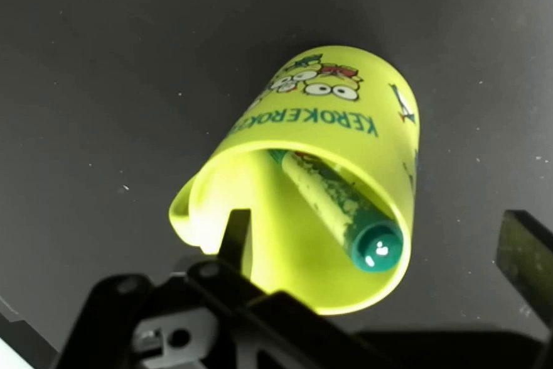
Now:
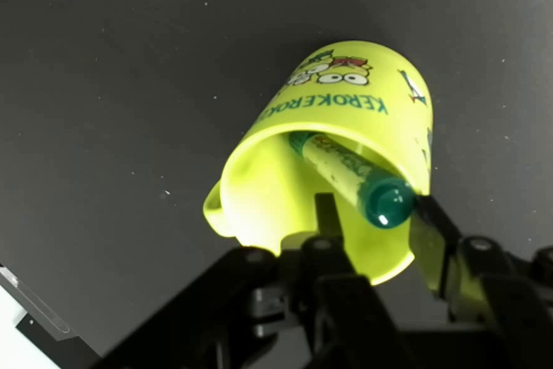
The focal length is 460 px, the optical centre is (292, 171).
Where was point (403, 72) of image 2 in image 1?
[394, 86]
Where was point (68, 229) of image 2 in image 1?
[25, 216]
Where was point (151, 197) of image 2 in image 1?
[117, 190]
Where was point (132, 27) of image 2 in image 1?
[103, 12]
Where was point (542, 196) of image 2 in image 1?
hidden
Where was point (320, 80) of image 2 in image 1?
[307, 90]
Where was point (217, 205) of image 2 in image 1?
[184, 213]
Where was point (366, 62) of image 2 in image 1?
[357, 73]
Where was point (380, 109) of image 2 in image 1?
[370, 130]
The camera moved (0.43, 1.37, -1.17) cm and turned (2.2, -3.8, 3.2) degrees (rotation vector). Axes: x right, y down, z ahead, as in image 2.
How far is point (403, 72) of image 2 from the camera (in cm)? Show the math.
Same point in image 1: (394, 86)
Lens distortion: small
Corrected for the turn = (394, 86) rotated by (-2.2, 3.8, -3.2) degrees = (421, 96)
Parallax in y = 96 - 72 = 24 px
Pixels from centre = 96 - 171 = -75 px
Depth = (focal length × move down - pixels from centre × move ahead) / parallax = (460 × 1.37 - (-75) × (-1.17)) / 24 = (630.2 - 87.75) / 24 = 542.45 / 24 = 22.6 cm
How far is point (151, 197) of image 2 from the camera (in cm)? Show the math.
Same point in image 1: (117, 190)
Lens distortion: small
Corrected for the turn = (117, 190) rotated by (-2.2, 3.8, -3.2) degrees = (152, 216)
Parallax in y = 216 - 197 = 19 px
Pixels from centre = 216 - 171 = 45 px
Depth = (focal length × move down - pixels from centre × move ahead) / parallax = (460 × 1.37 - 45 × (-1.17)) / 19 = (630.2 - (-52.65)) / 19 = 682.85 / 19 = 35.9 cm
